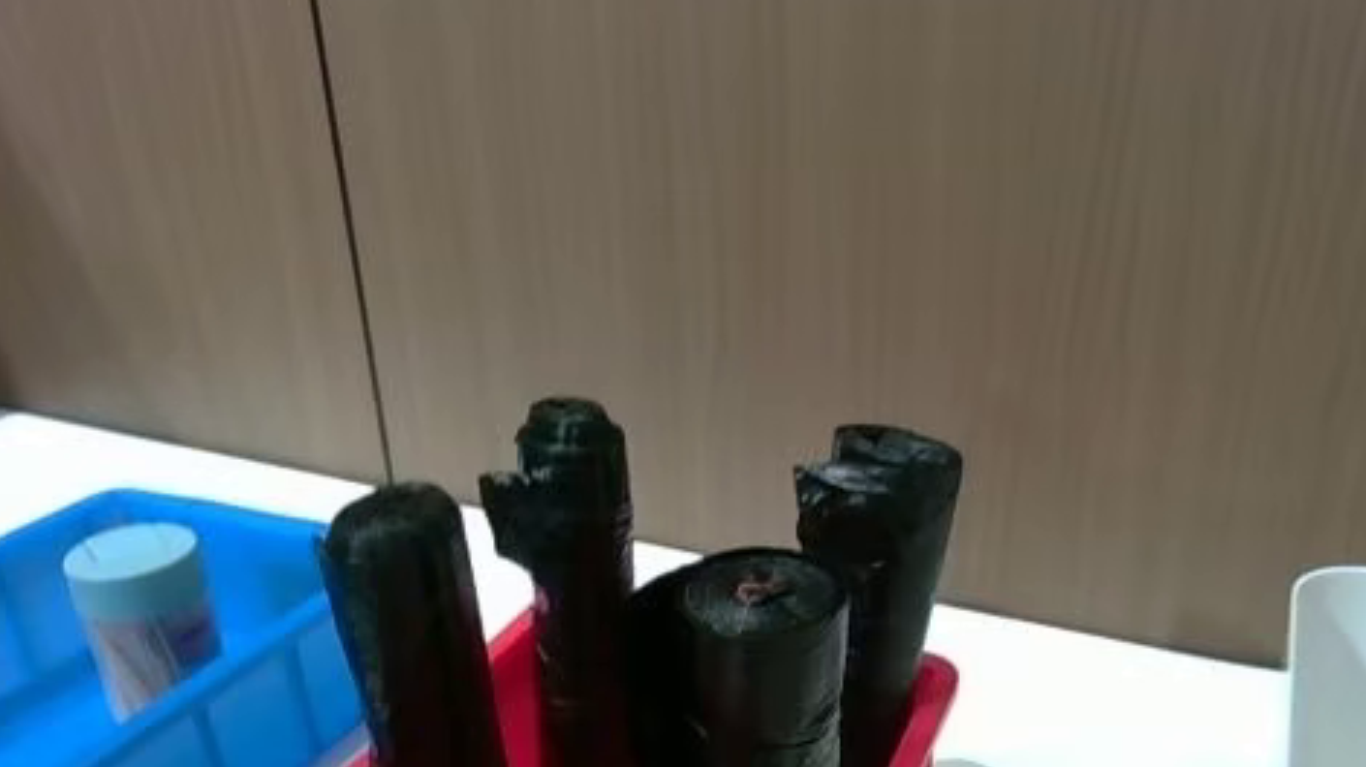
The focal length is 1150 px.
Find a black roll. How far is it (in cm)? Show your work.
Pixel: (393, 550)
Endpoints: (370, 735), (494, 715)
Size in the image = √((494 − 370)² + (735 − 715)²) = 126 px
Physical size ≈ 3.6 cm
Distance from the camera = focal length × physical size ÷ size in the image = 1150 × 3.6 ÷ 126 = 32.9 cm
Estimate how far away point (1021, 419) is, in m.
0.564
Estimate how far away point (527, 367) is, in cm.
65.9
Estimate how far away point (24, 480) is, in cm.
73.3
